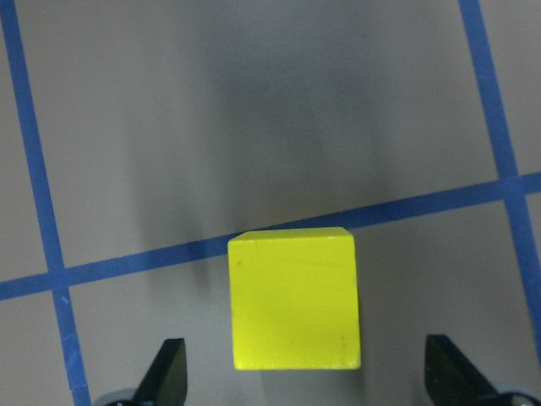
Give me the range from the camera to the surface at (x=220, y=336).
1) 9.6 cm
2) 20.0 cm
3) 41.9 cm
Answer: 2
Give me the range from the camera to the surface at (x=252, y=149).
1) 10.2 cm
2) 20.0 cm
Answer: 2
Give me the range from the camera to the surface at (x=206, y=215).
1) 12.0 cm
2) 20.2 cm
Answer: 2
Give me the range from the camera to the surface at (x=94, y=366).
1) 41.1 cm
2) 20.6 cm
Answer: 2
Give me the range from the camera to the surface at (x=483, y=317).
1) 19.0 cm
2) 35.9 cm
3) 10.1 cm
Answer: 1
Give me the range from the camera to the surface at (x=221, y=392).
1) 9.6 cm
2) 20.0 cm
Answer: 2
